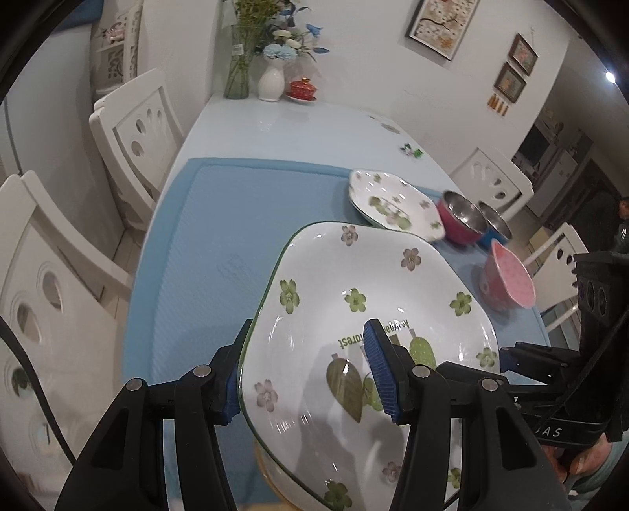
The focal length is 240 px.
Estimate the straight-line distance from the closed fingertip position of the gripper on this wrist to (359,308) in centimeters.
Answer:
3.1

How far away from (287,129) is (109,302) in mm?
1125

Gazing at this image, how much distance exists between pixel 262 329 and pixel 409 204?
43.1cm

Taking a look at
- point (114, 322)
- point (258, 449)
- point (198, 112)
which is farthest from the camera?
point (198, 112)

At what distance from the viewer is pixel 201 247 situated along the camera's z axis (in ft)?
0.906

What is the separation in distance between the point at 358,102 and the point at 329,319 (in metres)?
1.047

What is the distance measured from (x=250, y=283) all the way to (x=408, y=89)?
109.5 cm

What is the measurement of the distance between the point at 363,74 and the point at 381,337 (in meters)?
1.049

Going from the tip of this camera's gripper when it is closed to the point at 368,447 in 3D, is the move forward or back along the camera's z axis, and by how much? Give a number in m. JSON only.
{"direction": "back", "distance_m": 0.032}

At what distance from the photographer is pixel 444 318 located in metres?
0.160

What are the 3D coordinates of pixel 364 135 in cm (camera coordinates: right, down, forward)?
(16.5, -40.2, 67.8)

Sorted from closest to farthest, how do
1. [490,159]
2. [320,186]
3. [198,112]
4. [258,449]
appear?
[258,449]
[320,186]
[198,112]
[490,159]

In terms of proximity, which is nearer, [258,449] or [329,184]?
[258,449]

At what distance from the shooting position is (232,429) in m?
0.169

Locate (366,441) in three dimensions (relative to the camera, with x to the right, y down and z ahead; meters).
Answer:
(0.029, 0.097, 0.101)

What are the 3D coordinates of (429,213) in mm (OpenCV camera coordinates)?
(226, -94, 417)

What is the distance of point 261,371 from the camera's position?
8.7cm

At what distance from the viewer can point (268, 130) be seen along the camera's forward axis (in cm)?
54.1

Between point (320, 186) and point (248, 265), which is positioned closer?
point (248, 265)

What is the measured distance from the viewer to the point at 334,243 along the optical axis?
0.445 ft

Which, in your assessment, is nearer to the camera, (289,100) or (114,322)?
(114,322)

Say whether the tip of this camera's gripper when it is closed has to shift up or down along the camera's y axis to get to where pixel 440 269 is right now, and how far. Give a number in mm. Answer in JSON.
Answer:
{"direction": "up", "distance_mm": 29}

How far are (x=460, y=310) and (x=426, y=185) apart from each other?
1.671 feet

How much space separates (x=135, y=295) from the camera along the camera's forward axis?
8.42 inches

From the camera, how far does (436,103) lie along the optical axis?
34.30 inches

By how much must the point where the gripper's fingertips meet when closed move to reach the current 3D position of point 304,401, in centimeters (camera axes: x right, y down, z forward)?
(-0.4, 3.5, -2.5)

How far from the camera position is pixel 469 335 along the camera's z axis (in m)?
0.155
